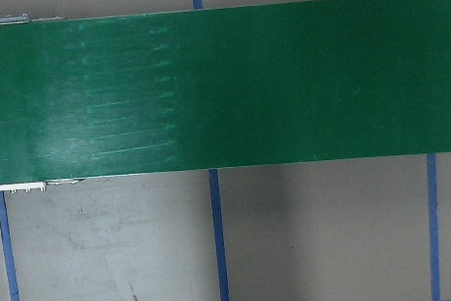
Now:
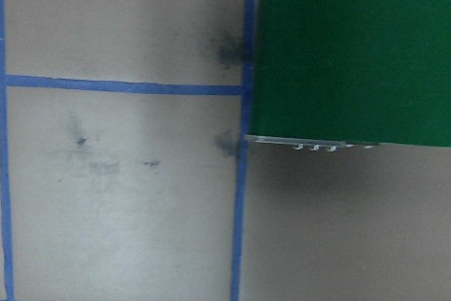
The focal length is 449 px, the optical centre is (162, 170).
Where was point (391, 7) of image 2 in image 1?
[60, 62]
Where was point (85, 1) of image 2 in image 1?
out of view
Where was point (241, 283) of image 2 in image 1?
out of view
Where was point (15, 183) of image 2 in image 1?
out of view
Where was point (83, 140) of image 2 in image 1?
out of view
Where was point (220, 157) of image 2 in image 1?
out of view
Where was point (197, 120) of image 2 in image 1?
out of view
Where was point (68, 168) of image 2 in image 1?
out of view
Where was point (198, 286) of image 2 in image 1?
out of view
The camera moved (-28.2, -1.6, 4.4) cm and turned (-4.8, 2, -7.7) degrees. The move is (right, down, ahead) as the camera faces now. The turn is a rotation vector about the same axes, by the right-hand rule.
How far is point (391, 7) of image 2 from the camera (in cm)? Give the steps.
In image 1: (60, 62)
Lens distortion: small
With the camera's turn undone = (60, 62) rotated by (4.8, -2, 7.7) degrees = (59, 6)
Parallax in x = 59 - 391 = -332 px
Pixels from centre = 59 - 162 = -103 px
Depth = (focal length × move right - pixels from centre × move ahead) / parallax = (449 × (-28.2) - (-103) × 4.4) / (-332) = (-12661.8 - (-453.2)) / (-332) = -12208.6 / (-332) = 36.8 cm
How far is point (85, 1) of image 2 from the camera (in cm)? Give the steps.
In image 1: out of view, so can't triangulate
Estimated depth ≈ 43.2 cm
